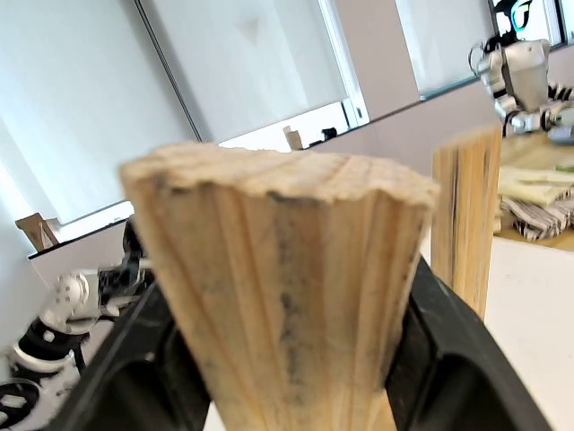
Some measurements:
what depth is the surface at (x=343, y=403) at 0.067 metres.
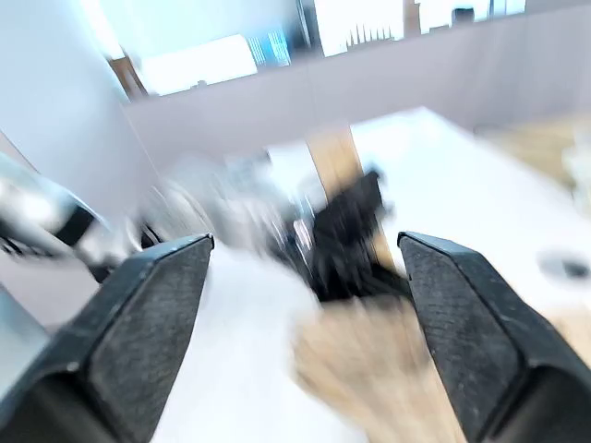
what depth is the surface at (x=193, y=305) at 0.087 metres.
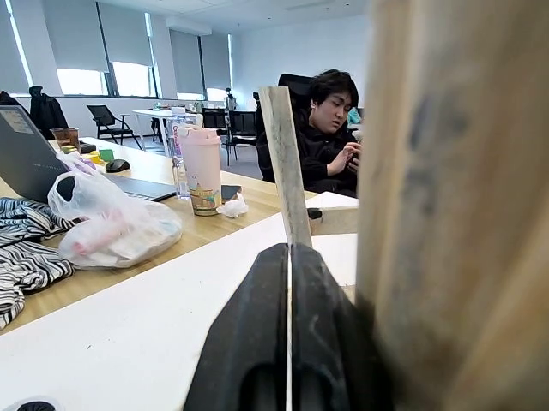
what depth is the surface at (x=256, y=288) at 0.070 metres.
